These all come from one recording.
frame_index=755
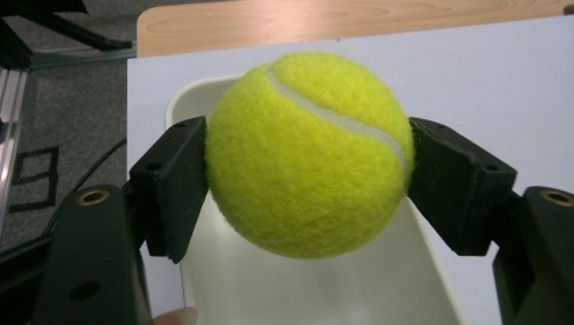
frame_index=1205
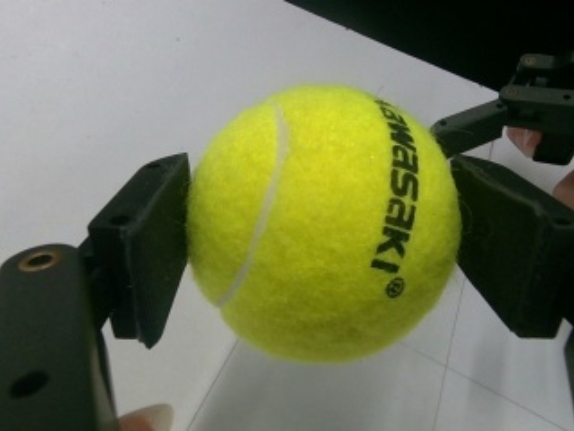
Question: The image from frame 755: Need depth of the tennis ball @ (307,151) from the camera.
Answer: 0.064 m

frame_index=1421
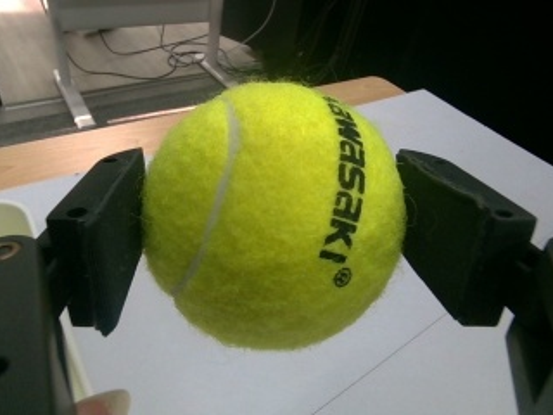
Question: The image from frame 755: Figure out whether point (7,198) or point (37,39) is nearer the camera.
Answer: point (7,198)

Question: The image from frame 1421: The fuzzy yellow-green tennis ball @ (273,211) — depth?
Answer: 0.065 m

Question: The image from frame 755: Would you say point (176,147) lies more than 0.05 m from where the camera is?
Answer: yes

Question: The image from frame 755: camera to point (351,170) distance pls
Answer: 0.065 m

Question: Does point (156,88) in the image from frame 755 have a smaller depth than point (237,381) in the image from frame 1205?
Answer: no

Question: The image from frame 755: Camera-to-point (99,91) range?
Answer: 1.074 m

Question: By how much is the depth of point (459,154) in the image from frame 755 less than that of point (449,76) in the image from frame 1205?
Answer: 0.255 m

